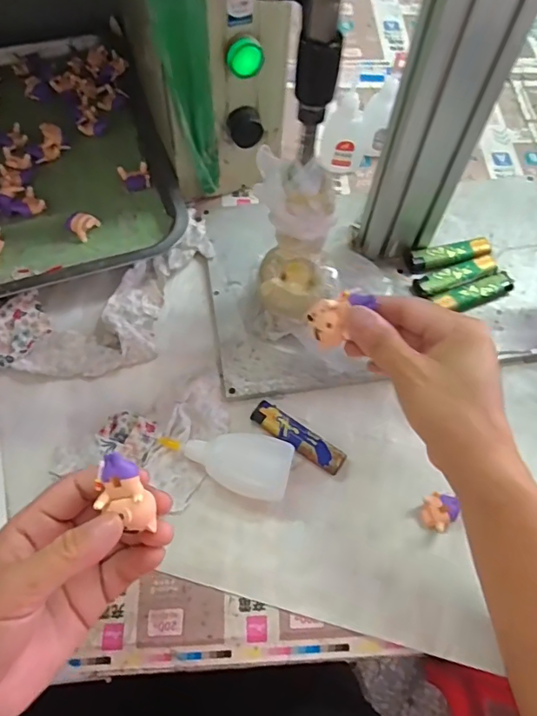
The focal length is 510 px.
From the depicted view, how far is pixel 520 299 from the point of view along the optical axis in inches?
18.08

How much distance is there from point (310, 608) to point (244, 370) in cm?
18.4

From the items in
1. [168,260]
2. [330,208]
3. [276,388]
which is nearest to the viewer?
[330,208]

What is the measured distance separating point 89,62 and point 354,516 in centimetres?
53.6

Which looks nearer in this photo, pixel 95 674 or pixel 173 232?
pixel 95 674

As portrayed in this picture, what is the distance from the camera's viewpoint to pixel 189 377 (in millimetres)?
422

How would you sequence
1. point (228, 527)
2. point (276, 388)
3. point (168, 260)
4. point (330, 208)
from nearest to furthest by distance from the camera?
1. point (330, 208)
2. point (228, 527)
3. point (276, 388)
4. point (168, 260)

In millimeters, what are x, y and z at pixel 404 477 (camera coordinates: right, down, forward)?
(105, 92, 392)

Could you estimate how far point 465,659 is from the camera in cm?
33.8

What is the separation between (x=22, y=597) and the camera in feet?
0.788

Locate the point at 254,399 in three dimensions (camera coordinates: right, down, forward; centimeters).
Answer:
(-1.2, 3.4, 41.3)

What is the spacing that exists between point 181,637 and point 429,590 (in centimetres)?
17.5

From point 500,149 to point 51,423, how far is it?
0.536 meters

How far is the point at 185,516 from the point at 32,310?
21.8 cm

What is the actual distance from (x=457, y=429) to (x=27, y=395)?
32.5 cm

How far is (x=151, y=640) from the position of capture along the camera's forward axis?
0.340m

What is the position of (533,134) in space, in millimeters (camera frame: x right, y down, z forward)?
(298, -252, 571)

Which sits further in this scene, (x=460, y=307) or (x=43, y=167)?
(x=43, y=167)

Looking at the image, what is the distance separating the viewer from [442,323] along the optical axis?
0.303 m

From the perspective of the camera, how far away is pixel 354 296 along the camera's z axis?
1.044ft

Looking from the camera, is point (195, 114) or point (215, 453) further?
point (195, 114)

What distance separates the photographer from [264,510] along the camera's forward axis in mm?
376

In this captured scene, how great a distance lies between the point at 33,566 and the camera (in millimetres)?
245
